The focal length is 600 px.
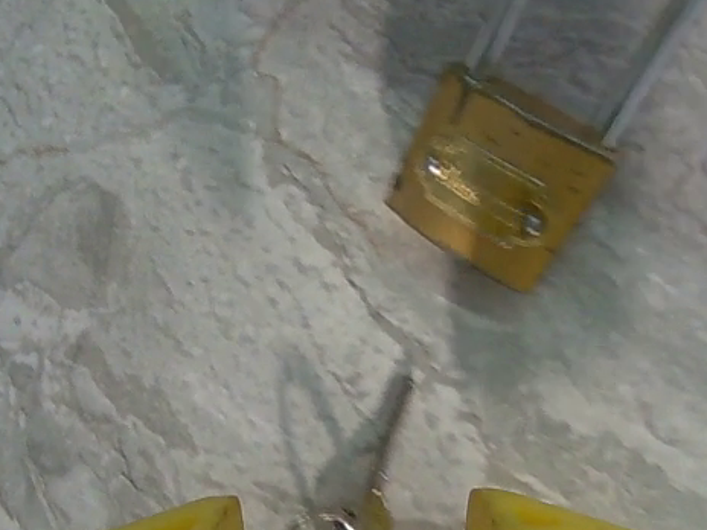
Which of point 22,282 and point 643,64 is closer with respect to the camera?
point 643,64

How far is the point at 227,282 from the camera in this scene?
4.76 inches

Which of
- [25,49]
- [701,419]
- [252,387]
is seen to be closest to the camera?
[701,419]

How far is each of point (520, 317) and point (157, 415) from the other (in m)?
0.07

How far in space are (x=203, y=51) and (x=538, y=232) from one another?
0.08 meters

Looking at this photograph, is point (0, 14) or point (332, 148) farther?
point (0, 14)

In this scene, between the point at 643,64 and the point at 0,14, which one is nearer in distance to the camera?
the point at 643,64

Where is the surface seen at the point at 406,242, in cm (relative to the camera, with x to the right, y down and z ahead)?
(1.0, -0.4, 11.2)

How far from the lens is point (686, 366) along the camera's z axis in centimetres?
9.6

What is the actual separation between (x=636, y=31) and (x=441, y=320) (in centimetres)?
6.1

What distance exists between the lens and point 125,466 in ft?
0.40

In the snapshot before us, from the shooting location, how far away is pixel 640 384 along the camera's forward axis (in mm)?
98

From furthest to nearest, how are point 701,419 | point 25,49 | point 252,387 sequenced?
point 25,49 > point 252,387 > point 701,419

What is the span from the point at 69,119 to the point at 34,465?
79 mm

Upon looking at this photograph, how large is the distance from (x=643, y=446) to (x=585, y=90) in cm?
6.2

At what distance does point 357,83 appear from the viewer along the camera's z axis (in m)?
0.12

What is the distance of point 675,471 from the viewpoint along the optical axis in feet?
0.31

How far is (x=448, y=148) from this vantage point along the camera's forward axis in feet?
0.31

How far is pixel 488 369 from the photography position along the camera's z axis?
0.10 metres

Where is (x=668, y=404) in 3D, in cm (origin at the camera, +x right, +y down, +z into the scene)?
(5.2, 2.3, 9.6)

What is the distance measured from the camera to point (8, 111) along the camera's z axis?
143 millimetres

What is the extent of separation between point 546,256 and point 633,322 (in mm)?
21

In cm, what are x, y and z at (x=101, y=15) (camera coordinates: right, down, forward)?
(-5.8, -5.7, 13.8)
